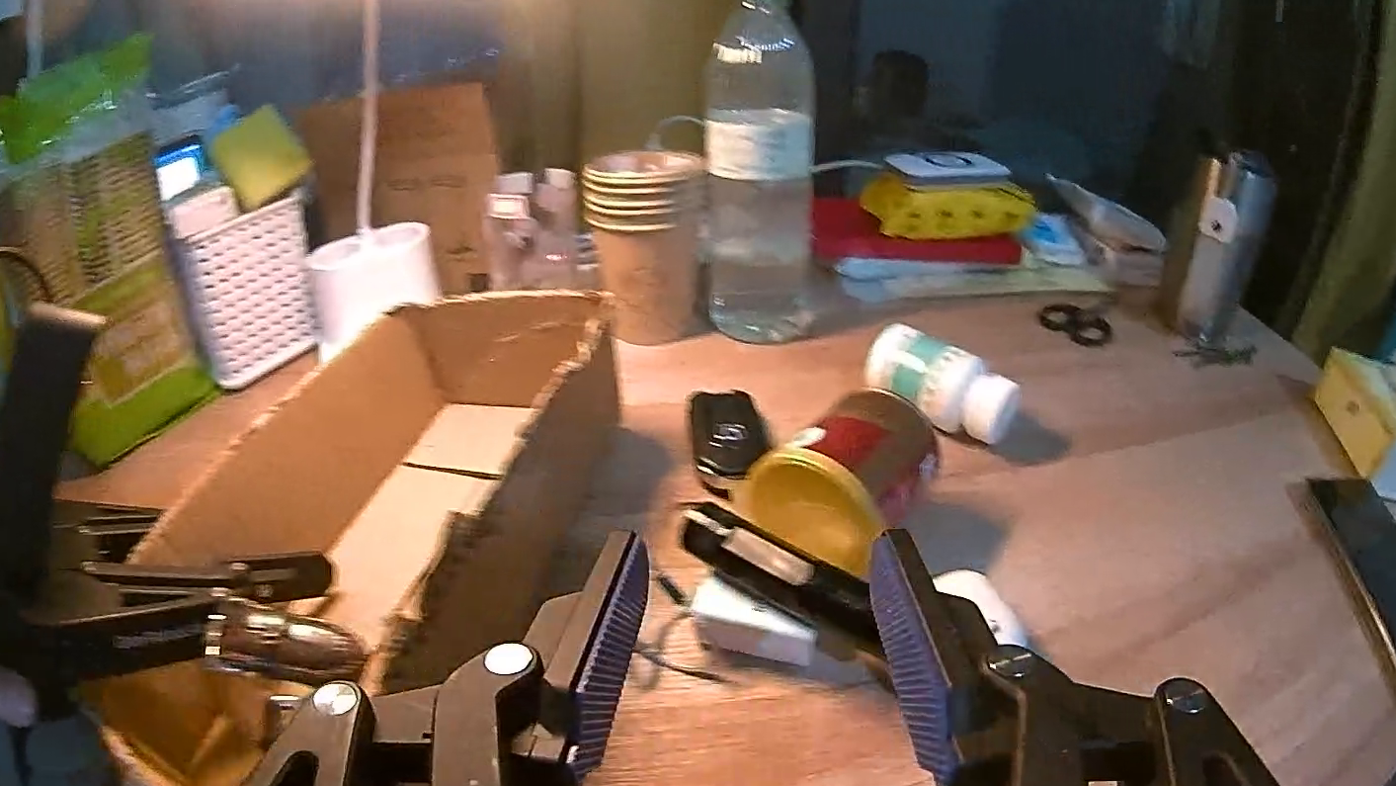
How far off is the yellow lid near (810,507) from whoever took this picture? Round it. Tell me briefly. It's 9 inches away.
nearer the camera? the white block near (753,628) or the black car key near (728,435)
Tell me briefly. I'd say the white block.
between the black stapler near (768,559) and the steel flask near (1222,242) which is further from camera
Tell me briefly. The steel flask sits farther back.
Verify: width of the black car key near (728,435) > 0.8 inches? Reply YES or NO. YES
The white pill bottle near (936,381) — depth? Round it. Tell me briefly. The depth is 12 inches.
